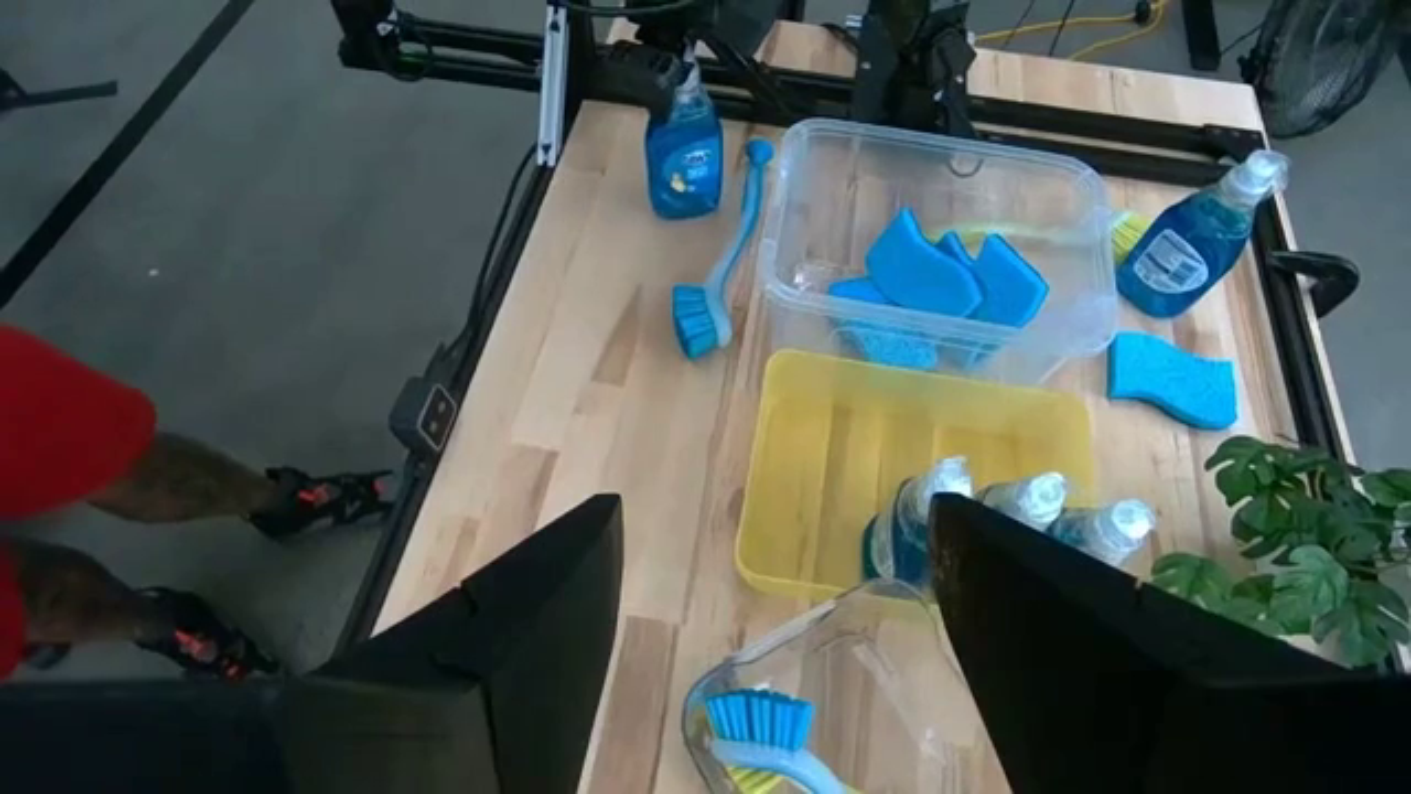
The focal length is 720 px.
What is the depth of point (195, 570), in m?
1.36
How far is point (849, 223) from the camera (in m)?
0.72
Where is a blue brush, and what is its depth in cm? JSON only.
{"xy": [697, 298], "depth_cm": 63.7}
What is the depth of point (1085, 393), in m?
0.63
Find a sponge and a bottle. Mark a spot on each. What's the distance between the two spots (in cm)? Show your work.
Sponge: at (1158, 376), depth ≈ 62.5 cm
Bottle: at (1182, 256), depth ≈ 61.8 cm
Offset across the image ≈ 10.5 cm
Depth offset = 62.5 - 61.8 = 0.7 cm
Straight-line distance = √(offset across the image² + depth offset²) = √(10.5² + 0.7²) = 10.5 cm
